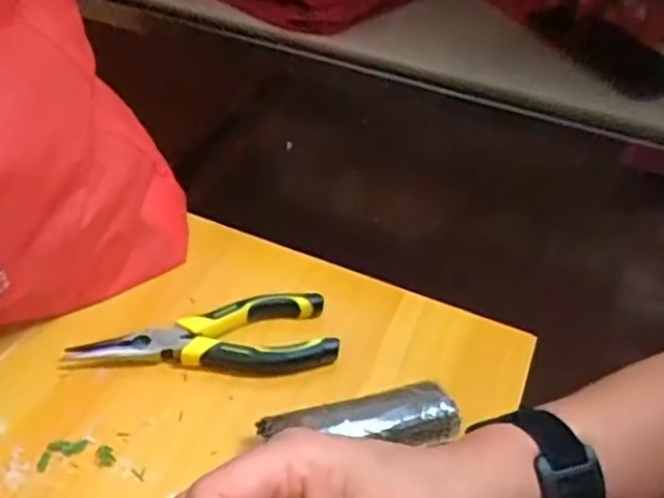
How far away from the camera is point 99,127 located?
44.8 centimetres

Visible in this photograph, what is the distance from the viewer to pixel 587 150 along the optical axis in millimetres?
656

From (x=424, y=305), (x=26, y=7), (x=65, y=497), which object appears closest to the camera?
(x=65, y=497)

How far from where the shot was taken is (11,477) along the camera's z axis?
1.198ft

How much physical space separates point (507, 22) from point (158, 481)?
62.2 centimetres

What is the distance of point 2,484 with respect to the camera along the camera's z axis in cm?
36.2

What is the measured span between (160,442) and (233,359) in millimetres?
66

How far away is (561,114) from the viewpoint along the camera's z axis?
61.3 cm

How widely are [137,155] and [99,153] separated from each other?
44 mm

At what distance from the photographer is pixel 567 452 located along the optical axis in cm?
29.9

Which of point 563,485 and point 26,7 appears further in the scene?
point 26,7

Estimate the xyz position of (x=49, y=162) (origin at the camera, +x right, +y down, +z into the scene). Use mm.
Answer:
(-155, -48, 382)

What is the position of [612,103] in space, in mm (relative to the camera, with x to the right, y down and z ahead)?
(254, -132, 632)

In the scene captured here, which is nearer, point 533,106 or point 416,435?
point 416,435

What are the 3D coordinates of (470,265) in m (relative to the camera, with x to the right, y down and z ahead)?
(0.181, 0.022, 0.910)

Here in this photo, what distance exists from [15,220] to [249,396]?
0.167 meters

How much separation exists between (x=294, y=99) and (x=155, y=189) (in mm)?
295

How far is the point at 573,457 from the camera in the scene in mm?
299

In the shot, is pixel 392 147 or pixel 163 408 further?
pixel 392 147

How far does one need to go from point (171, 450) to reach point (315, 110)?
45.1 cm

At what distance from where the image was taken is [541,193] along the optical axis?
2.450 ft

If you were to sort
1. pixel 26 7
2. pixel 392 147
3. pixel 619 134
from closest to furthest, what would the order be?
pixel 26 7, pixel 619 134, pixel 392 147

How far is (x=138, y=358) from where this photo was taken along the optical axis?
1.387 ft
